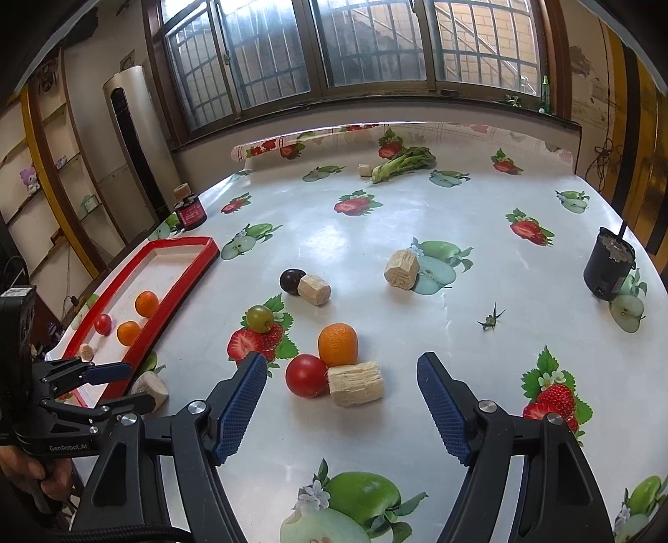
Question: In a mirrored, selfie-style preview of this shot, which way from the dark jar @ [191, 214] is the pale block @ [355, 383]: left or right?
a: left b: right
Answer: a

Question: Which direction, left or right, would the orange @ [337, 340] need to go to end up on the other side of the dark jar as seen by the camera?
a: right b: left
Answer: b

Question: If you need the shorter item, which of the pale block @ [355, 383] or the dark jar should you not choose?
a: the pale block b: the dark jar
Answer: b

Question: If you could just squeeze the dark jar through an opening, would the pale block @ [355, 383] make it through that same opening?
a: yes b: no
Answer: a

